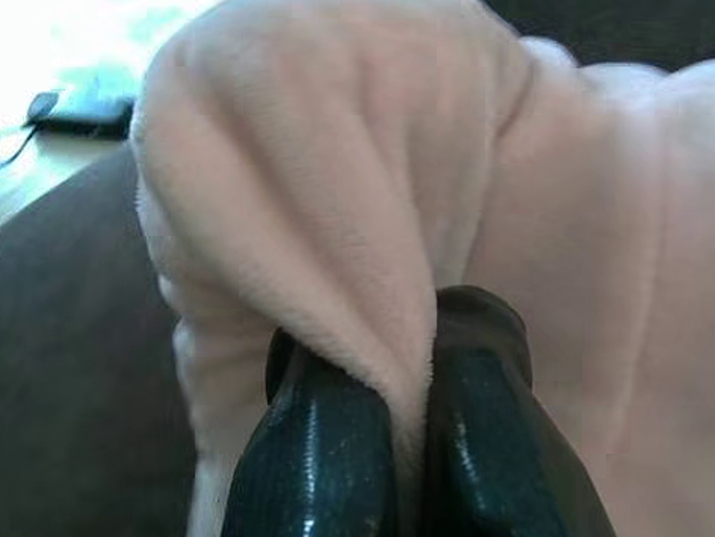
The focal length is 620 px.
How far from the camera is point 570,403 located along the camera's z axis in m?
0.095

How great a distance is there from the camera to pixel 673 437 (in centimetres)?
9.5

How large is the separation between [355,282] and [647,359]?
56 mm

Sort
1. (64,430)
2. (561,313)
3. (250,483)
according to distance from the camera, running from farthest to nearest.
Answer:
(64,430) → (561,313) → (250,483)

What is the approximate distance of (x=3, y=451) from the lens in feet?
0.750

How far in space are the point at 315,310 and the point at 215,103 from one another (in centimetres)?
2.9

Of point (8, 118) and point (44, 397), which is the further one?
point (8, 118)

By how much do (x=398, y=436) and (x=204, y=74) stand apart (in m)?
0.049

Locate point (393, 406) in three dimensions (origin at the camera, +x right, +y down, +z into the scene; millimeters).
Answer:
(4, 15, 65)

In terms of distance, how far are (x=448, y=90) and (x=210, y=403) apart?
71 millimetres

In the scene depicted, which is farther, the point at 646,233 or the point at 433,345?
the point at 646,233

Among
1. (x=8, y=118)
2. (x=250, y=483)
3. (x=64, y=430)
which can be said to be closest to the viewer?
(x=250, y=483)

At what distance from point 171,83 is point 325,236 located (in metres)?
0.029

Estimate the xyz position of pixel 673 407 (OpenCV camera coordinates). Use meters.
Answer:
(0.049, 0.022, 0.096)

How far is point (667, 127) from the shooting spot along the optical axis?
0.121 metres

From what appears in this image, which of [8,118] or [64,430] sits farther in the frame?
[8,118]

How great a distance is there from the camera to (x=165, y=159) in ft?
0.242

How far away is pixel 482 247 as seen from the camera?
0.103 m

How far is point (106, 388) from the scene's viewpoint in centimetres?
25.1

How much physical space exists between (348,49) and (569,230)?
48mm

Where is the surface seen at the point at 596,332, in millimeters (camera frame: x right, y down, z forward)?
(38, 10, 99)

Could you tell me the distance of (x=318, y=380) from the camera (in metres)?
0.064

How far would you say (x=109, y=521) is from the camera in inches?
8.74
